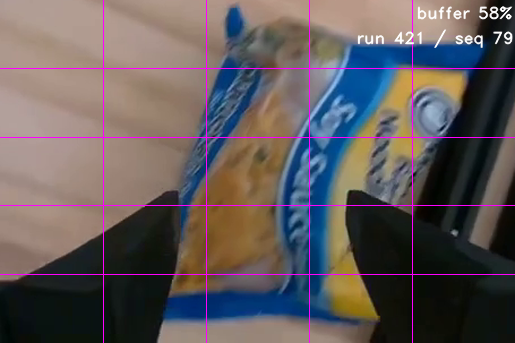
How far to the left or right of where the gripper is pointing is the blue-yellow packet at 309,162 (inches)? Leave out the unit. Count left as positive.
-0.7
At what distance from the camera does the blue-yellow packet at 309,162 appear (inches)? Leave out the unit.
5.1
